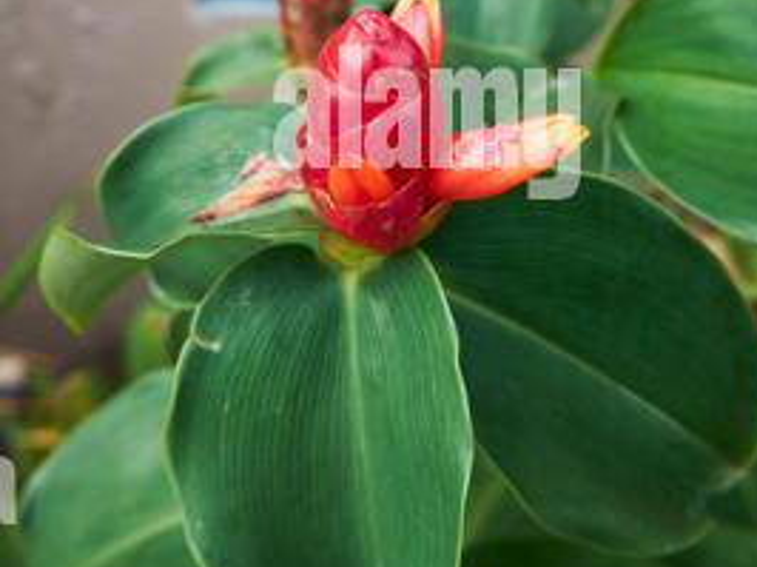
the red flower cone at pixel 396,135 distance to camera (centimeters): 43.4
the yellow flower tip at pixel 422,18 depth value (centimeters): 46.6
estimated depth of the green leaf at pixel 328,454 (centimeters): 45.5
